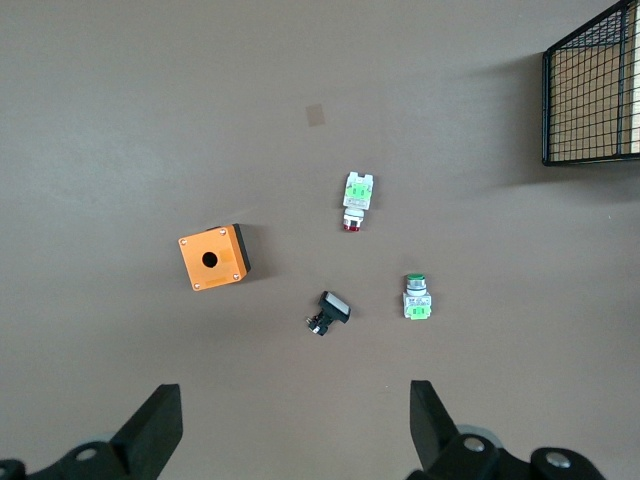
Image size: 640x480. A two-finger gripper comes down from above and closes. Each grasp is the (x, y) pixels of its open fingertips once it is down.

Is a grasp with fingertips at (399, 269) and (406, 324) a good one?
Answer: No

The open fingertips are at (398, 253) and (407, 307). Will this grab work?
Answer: No

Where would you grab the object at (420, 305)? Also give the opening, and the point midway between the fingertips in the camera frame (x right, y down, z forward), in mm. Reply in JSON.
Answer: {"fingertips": [[396, 295], [434, 294]], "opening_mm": 57, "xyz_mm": [139, 76, 588]}

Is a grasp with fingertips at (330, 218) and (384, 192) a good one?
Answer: Yes

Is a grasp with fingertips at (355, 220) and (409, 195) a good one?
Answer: No

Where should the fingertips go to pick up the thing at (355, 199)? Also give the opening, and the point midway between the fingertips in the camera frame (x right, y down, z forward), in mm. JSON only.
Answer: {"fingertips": [[336, 199], [374, 206]], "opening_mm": 57, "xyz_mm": [48, -61, 571]}

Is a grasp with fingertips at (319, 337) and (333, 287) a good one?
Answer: Yes

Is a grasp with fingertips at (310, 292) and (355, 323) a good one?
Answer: Yes

